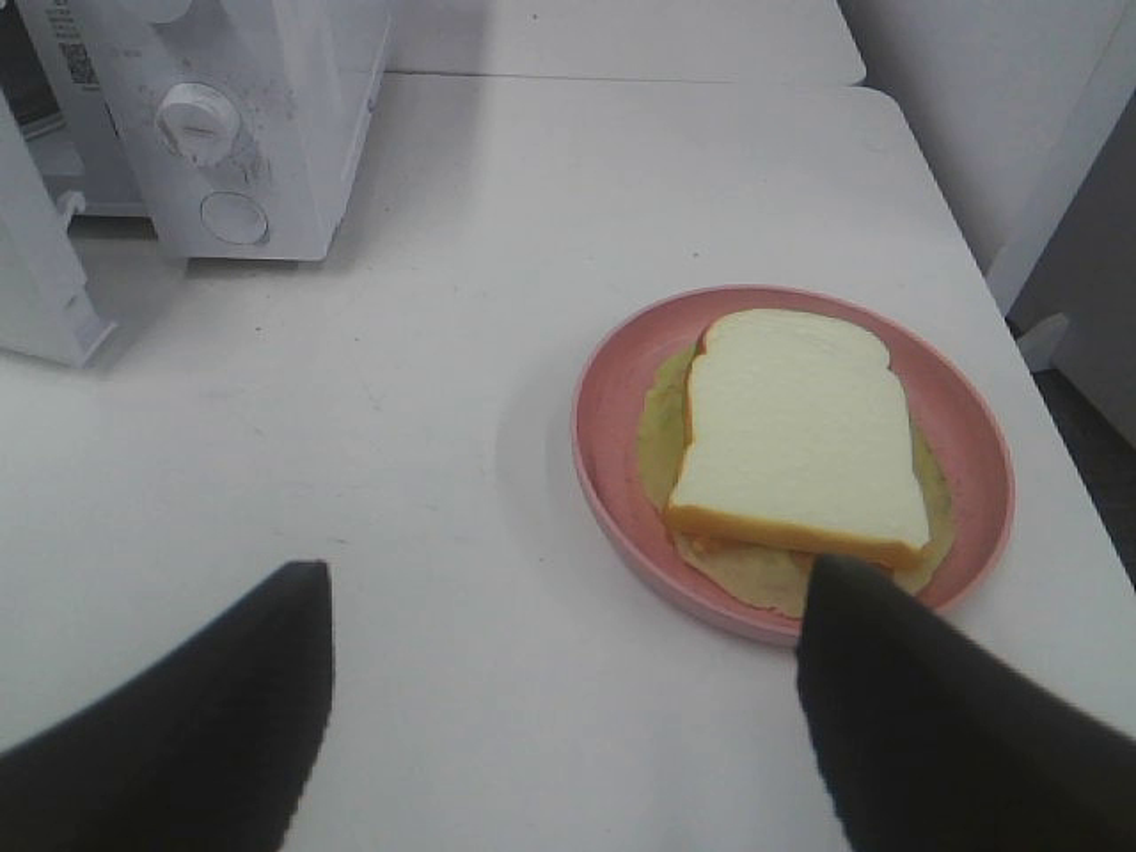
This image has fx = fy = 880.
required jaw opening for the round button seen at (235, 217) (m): 0.04
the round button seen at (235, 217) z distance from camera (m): 0.50
